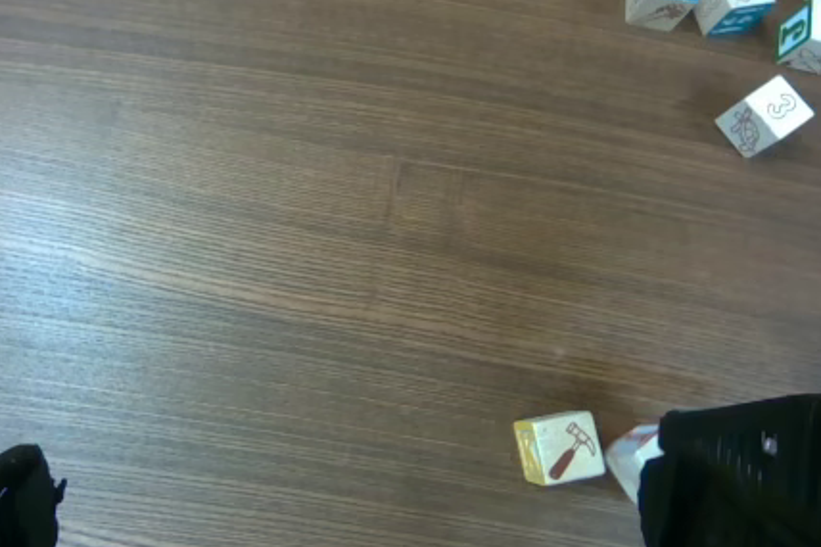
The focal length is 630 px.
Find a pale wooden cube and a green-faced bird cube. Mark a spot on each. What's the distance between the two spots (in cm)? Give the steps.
Pale wooden cube: at (772, 112), depth ~ 34.8 cm
Green-faced bird cube: at (820, 33), depth ~ 36.3 cm
Offset in the image plane ~ 6.3 cm
Depth offset = 36.3 - 34.8 = 1.5 cm
Straight-line distance = sqrt(offset in the image plane**2 + depth offset**2) = sqrt(6.3**2 + 1.5**2) = 6.5 cm
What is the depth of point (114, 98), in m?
0.354
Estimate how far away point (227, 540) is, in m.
0.300
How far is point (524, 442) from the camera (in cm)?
31.0
